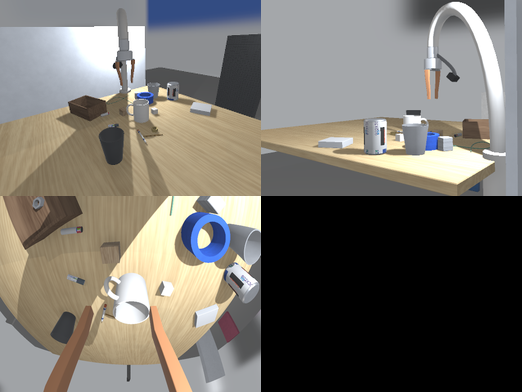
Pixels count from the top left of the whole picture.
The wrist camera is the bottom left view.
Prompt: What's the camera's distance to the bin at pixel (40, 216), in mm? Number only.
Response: 161

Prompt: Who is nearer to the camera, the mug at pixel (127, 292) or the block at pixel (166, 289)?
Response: mug

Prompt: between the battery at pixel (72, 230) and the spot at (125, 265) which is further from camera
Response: spot at (125, 265)

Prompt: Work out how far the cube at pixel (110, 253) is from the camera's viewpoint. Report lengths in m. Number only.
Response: 0.207

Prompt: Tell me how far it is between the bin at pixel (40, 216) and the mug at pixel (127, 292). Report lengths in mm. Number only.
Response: 278

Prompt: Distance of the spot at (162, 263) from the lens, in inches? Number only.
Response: 10.2

